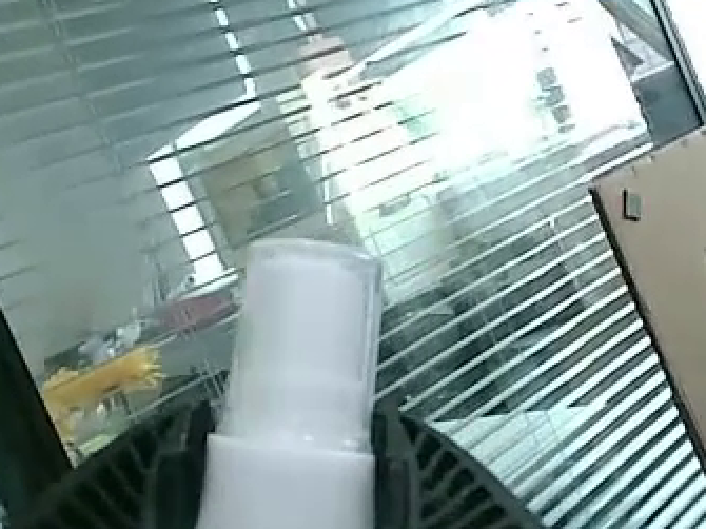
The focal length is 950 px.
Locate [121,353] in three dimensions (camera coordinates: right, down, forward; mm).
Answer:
(-187, 71, 757)

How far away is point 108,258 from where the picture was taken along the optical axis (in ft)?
2.511

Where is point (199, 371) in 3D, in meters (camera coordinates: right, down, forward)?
(-0.130, 0.091, 0.795)

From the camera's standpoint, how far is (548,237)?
106.8cm

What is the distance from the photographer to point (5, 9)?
2.466ft

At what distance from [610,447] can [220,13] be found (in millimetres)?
624

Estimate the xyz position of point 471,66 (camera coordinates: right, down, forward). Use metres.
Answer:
(0.127, -0.215, 1.039)

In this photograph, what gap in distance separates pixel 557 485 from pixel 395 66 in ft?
1.546

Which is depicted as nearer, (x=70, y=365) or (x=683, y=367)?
(x=70, y=365)

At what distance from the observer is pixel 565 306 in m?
1.064

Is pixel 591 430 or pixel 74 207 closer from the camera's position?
pixel 74 207

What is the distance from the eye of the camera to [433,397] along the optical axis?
93.9 centimetres

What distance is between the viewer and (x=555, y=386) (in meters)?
1.033

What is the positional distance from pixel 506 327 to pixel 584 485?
19.4cm

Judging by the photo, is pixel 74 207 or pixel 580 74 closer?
pixel 74 207

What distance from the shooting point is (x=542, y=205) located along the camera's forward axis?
1.069m

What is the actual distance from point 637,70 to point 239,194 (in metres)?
0.609

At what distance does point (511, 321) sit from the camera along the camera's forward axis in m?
1.016

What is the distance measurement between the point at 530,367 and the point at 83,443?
1.620ft

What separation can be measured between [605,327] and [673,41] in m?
0.421

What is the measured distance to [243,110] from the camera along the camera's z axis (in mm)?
865
